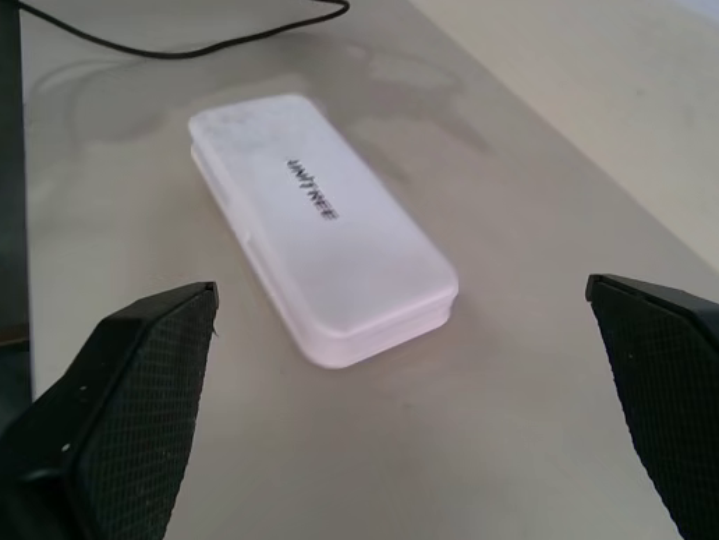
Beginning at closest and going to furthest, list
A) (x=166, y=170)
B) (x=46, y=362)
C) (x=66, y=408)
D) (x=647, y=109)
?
(x=66, y=408)
(x=46, y=362)
(x=166, y=170)
(x=647, y=109)

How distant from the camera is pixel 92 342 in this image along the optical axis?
0.071 m

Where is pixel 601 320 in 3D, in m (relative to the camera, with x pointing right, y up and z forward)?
(0.044, -0.009, 0.100)

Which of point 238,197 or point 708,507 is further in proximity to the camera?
point 238,197

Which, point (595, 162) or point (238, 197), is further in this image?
point (595, 162)

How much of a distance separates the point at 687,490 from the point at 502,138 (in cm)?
37.0

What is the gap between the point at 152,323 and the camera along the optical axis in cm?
7.4

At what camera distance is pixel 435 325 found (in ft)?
0.930

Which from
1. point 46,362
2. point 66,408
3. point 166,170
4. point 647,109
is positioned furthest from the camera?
point 647,109

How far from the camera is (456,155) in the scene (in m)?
0.391

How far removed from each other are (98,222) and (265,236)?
105 millimetres

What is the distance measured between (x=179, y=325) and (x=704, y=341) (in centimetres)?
7.2

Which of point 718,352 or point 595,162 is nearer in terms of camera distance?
point 718,352

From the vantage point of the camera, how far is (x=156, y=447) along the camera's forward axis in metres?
0.073

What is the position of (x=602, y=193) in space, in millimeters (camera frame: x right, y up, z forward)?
(175, 55, 388)

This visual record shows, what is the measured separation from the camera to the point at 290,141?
0.332 metres

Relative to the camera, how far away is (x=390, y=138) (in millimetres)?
393

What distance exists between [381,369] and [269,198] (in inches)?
4.32

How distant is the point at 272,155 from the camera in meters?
0.323

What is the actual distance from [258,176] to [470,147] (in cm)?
17.0

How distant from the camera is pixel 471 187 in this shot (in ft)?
1.210

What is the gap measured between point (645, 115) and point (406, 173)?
258 millimetres

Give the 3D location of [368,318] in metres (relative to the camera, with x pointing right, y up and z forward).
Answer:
(0.004, -0.022, 0.252)
